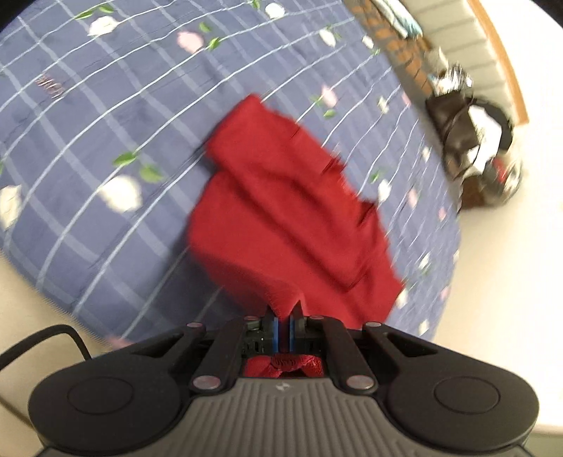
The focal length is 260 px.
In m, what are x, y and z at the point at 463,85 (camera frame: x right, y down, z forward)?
(1.130, -1.003, 1.120)

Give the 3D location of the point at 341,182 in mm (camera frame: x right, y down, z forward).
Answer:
(103, -113, 457)

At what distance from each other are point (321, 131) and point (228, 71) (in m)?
0.22

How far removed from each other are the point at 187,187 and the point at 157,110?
118 mm

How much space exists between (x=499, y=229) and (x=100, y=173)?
220.8cm

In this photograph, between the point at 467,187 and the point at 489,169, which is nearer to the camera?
the point at 489,169

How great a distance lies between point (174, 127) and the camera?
11.81 inches

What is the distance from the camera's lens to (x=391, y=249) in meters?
0.63

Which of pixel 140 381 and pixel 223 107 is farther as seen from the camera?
pixel 223 107

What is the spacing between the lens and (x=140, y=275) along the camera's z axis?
28.3cm

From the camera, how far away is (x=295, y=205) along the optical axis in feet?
1.28

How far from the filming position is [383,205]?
23.58 inches

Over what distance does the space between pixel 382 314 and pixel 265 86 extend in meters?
0.51

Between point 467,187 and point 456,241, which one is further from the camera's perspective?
point 467,187

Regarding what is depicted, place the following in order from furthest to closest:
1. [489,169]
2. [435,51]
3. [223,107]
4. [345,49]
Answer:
[489,169] → [435,51] → [345,49] → [223,107]

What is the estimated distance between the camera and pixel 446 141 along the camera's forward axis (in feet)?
3.10

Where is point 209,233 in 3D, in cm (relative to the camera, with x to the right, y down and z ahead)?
(-9.6, -1.4, 32.4)

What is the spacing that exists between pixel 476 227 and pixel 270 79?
1.99m

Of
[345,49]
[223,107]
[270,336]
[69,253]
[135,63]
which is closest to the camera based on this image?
[270,336]

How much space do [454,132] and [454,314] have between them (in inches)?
44.91

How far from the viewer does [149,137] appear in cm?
27.9

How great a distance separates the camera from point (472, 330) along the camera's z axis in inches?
49.02

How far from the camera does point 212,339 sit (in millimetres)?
87
